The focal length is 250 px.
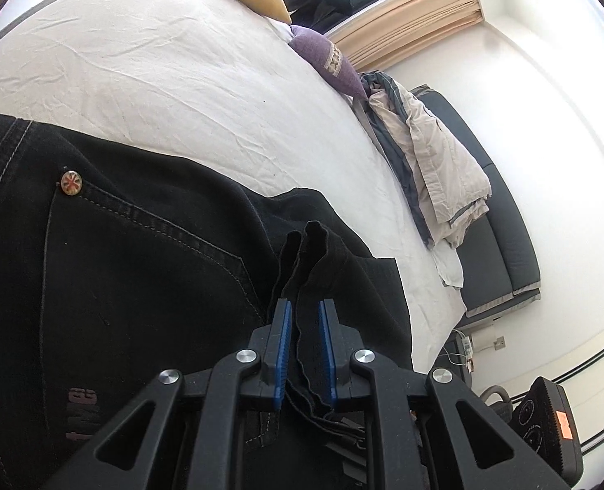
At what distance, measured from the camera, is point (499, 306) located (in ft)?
4.648

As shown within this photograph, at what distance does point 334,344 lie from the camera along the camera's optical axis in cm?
8.3

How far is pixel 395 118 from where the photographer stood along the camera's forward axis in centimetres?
101.3

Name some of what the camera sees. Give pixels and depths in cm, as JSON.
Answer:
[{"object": "black pants", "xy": [126, 265], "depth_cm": 9.1}]

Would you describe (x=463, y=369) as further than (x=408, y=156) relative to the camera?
Yes

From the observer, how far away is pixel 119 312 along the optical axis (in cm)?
8.1

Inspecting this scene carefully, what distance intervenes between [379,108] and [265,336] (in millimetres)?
1214

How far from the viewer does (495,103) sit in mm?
1526

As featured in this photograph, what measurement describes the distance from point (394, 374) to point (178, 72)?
277mm

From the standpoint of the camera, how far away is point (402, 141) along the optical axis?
1020mm

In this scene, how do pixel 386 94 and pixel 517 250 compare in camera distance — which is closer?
pixel 386 94

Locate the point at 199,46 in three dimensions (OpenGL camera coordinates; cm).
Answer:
(-12.7, 24.5, -22.3)

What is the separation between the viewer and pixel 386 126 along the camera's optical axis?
1.031 m

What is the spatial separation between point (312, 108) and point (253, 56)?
0.173 meters

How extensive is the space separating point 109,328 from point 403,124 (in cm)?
122.9

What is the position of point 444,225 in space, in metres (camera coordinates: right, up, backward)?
(0.655, 0.088, -1.041)

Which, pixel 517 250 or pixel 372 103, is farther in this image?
pixel 517 250

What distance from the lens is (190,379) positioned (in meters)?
0.066
